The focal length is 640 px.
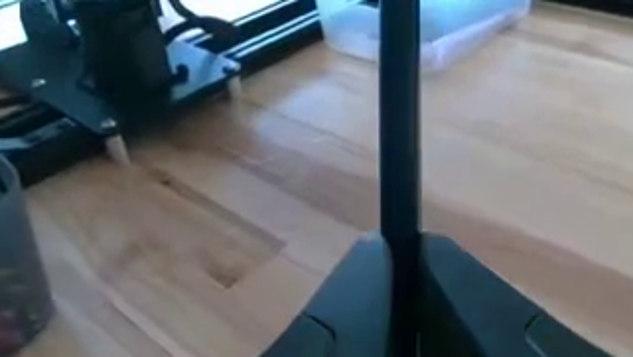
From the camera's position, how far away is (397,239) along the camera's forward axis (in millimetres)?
101

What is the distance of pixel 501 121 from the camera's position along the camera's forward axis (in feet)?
1.44

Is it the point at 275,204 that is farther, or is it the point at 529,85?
the point at 529,85

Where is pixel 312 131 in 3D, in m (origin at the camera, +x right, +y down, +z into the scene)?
(-0.002, -0.034, 0.454)

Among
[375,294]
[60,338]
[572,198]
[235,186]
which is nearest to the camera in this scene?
[375,294]

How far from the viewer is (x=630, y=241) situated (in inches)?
13.04

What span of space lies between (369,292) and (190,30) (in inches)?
19.15

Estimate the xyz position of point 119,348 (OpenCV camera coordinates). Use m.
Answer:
(-0.092, 0.080, 0.309)

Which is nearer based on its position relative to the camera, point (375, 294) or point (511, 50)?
point (375, 294)

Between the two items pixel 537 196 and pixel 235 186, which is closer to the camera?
pixel 537 196

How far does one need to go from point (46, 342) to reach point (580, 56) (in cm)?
43.6

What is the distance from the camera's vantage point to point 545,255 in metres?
0.33

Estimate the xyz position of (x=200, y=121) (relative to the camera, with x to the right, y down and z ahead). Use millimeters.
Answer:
(-86, -43, 479)

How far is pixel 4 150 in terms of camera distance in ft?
1.39

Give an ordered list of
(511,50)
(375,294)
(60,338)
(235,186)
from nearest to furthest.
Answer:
(375,294), (60,338), (235,186), (511,50)

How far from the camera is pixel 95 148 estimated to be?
1.491 feet

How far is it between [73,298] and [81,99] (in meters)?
0.18

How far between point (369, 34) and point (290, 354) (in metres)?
0.48

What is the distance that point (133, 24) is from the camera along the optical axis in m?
0.45

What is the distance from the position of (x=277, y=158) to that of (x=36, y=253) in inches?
6.51

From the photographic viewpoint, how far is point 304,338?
2.76 inches

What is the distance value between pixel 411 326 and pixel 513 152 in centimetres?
33.5

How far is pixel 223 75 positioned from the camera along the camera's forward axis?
489 millimetres
